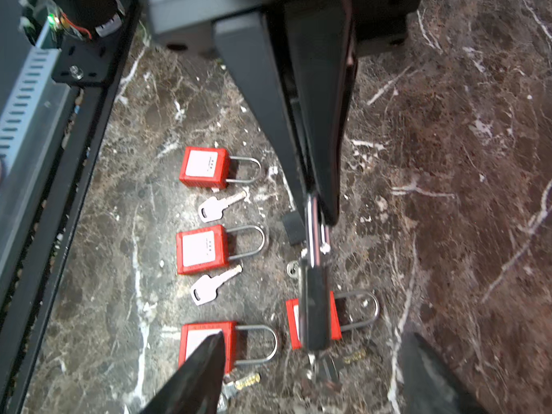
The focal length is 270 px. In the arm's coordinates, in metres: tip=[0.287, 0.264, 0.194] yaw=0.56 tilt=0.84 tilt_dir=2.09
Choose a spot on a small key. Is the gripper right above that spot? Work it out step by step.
Small key: pixel (205, 286)
Going straight down, the gripper lands at: (307, 346)
Gap right in the image ≈ -0.096 m
Gap up in the image ≈ 0.029 m
Image right, in the arm's axes = (cos(yaw), sin(yaw)) = (cos(0.56), sin(0.56)) = (0.847, 0.531)
Image up, in the arm's axes = (-sin(yaw), cos(yaw)) = (-0.531, 0.847)
Move = gap right · image right + gap up · image up = -0.096 · (0.847, 0.531) + 0.029 · (-0.531, 0.847) = (-0.097, -0.026) m
Target = tip + move = (0.287, 0.264) + (-0.097, -0.026) = (0.190, 0.238) m
Length of the move = √((-0.097)² + (-0.026)²) = 0.100 m
Lined up (within 0.02 m)? 0.100 ≥ 0.02, so no
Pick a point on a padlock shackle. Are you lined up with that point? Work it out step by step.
Padlock shackle: pixel (239, 327)
Going straight down, the gripper lands at: (307, 346)
Gap right in the image ≈ -0.056 m
Gap up in the image ≈ -0.005 m (as if seen from straight overhead; perspective puts the point's pixel above the landing spot)
Image right, in the arm's axes = (cos(yaw), sin(yaw)) = (cos(0.56), sin(0.56)) = (0.847, 0.531)
Image up, in the arm's axes = (-sin(yaw), cos(yaw)) = (-0.531, 0.847)
Move = gap right · image right + gap up · image up = -0.056 · (0.847, 0.531) + (-0.005) · (-0.531, 0.847) = (-0.045, -0.034) m
Target = tip + move = (0.287, 0.264) + (-0.045, -0.034) = (0.242, 0.230) m
Length of the move = √((-0.045)² + (-0.034)²) = 0.056 m
Lined up (within 0.02 m)? 0.056 ≥ 0.02, so no
